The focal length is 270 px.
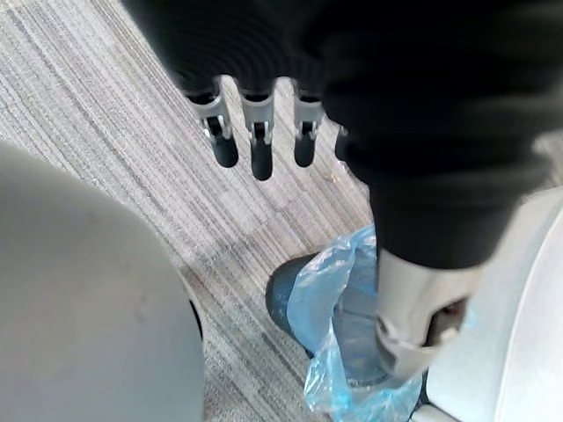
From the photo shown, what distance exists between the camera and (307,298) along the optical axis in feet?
1.020

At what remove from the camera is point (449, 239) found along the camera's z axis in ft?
0.198

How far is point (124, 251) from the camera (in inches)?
4.99

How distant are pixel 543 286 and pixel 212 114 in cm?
56.8

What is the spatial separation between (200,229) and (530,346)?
596 millimetres

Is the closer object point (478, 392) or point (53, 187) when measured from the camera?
point (53, 187)

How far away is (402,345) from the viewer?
91 mm

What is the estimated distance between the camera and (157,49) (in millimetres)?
78

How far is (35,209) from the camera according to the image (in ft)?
0.331

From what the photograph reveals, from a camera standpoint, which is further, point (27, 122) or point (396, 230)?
point (27, 122)

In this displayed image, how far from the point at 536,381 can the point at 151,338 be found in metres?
0.514

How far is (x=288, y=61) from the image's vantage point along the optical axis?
0.228 feet

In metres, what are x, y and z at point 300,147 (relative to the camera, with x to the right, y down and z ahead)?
(0.007, -0.046, 0.169)

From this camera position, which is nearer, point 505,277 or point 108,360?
point 108,360

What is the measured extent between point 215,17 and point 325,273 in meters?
0.285

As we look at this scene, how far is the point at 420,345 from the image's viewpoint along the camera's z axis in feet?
0.293

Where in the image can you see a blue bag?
[342,290]

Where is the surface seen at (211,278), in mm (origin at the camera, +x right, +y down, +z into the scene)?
(-161, 122, 546)
